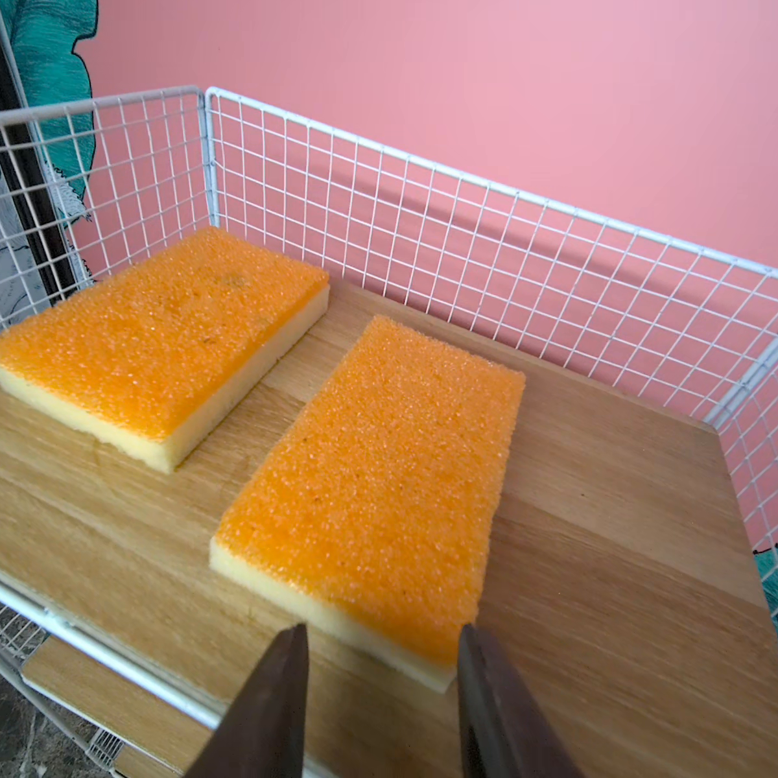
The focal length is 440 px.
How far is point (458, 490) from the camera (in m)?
0.133
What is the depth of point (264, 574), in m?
0.110
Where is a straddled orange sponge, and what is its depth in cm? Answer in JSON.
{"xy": [144, 358], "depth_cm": 14.7}
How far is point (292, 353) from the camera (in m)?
0.195
